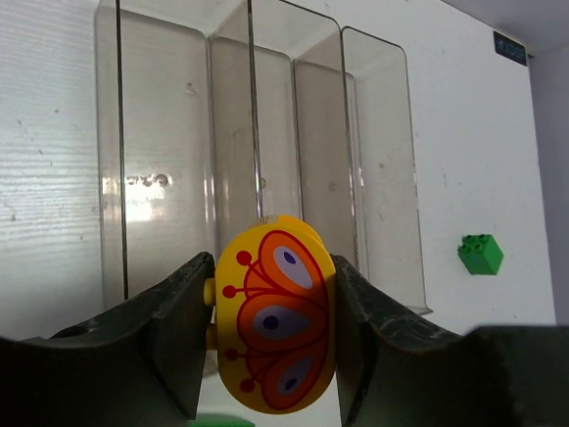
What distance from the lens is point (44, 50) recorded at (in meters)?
0.23

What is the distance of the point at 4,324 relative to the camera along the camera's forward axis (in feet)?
0.67

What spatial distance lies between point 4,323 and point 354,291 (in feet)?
0.66

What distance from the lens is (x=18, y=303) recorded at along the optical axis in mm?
208

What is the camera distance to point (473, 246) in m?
0.45

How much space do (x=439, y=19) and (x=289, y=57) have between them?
26.4cm

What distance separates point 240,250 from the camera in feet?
0.40

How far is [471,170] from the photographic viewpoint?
493 millimetres

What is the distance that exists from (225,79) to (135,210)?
4.32 inches

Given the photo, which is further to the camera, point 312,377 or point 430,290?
point 430,290

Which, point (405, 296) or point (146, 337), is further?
point (405, 296)

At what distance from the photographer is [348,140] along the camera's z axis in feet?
0.92

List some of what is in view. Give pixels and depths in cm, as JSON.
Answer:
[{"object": "yellow brick", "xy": [273, 344], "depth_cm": 12.4}]

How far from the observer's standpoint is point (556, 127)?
64.7 centimetres

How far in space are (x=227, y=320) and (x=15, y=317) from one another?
0.15 metres

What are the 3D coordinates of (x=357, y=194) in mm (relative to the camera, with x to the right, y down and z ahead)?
(71, -18, 371)

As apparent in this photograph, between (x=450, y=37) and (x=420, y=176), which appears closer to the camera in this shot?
(x=420, y=176)

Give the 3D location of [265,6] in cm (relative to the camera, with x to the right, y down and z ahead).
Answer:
(-1.2, -13.8, 25.7)
